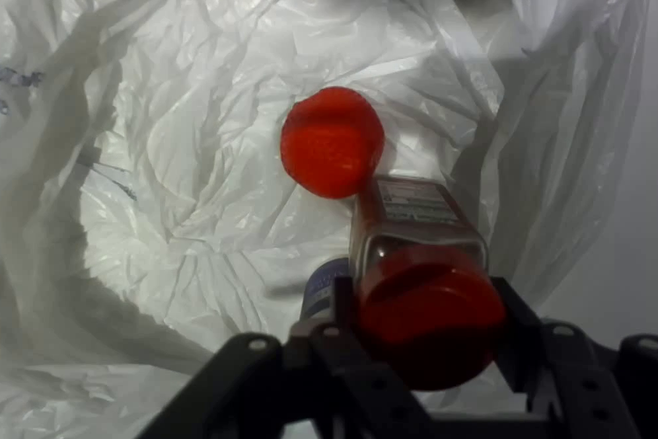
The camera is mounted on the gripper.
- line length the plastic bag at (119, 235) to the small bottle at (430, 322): 171 mm
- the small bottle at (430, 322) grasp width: 37 mm
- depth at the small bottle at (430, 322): 134 mm
